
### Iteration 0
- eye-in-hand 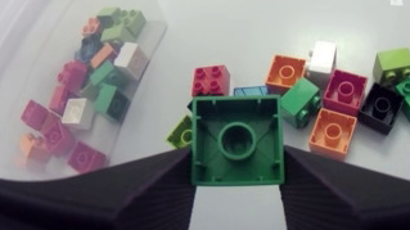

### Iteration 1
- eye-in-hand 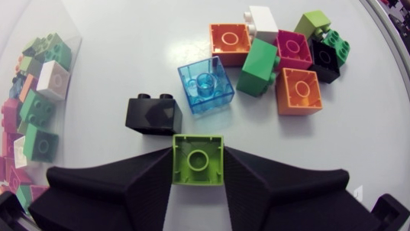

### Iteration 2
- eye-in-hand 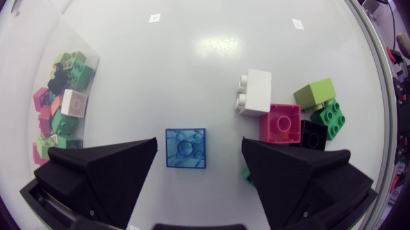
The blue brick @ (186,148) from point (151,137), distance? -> 46 mm
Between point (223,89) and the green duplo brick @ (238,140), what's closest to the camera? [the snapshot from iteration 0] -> The green duplo brick @ (238,140)
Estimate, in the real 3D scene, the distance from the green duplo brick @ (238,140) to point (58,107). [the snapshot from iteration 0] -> 180 mm
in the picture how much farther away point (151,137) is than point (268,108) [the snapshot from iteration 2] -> 39 mm
